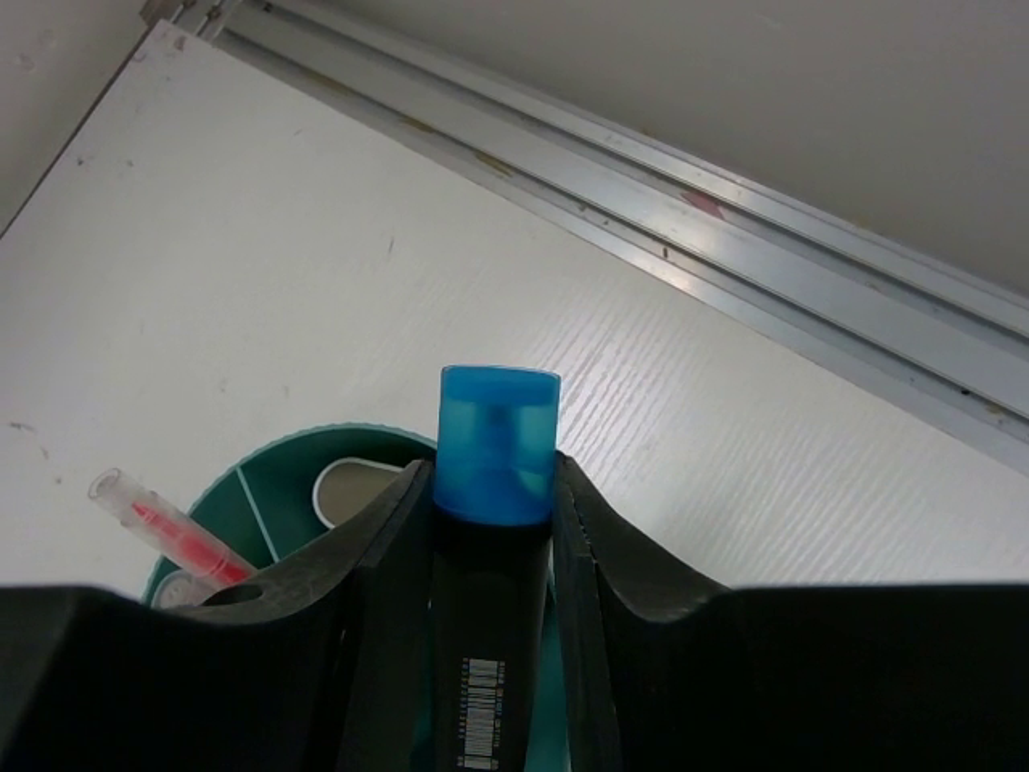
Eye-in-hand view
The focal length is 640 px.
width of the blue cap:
2.5 centimetres
